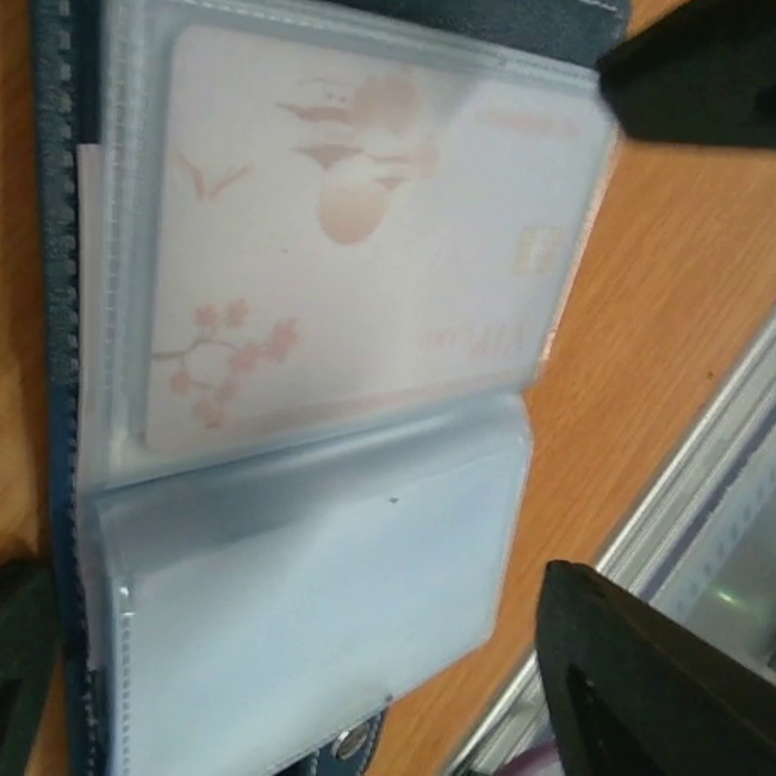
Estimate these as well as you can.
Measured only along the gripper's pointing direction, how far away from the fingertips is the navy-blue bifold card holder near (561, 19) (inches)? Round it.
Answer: around 2 in
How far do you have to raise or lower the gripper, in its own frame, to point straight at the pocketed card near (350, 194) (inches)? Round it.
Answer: up 2 in
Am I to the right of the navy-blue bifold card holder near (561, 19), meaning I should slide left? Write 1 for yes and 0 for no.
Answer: 0
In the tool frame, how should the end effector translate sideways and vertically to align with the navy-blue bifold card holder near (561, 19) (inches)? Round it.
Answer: right 2 in, then up 3 in
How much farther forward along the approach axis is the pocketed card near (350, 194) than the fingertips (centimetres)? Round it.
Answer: around 2 cm
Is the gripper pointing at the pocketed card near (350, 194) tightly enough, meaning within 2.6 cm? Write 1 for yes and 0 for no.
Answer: 0
